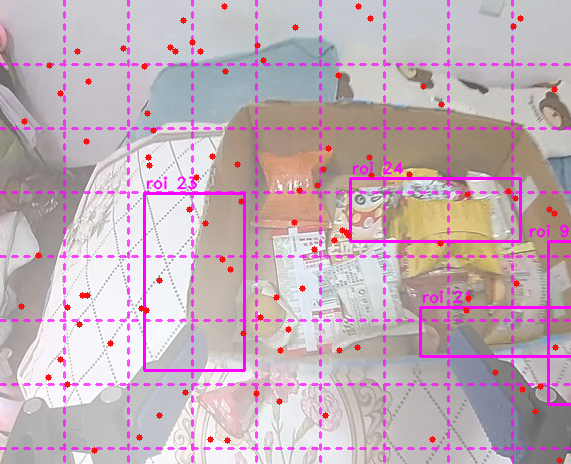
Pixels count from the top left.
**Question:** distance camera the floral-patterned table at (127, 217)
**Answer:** 359 mm

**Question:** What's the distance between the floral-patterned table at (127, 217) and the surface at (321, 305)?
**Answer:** 257 mm

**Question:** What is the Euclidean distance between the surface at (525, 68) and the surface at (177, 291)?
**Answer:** 1158 mm

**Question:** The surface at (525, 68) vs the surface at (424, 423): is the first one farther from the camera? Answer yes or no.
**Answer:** yes

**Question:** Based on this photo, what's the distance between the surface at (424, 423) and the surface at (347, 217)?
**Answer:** 213 mm

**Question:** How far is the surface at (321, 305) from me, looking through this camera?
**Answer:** 268 mm

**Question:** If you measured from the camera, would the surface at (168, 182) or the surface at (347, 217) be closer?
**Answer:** the surface at (347, 217)

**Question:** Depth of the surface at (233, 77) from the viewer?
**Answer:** 972 mm

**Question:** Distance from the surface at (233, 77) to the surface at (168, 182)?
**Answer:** 748 mm

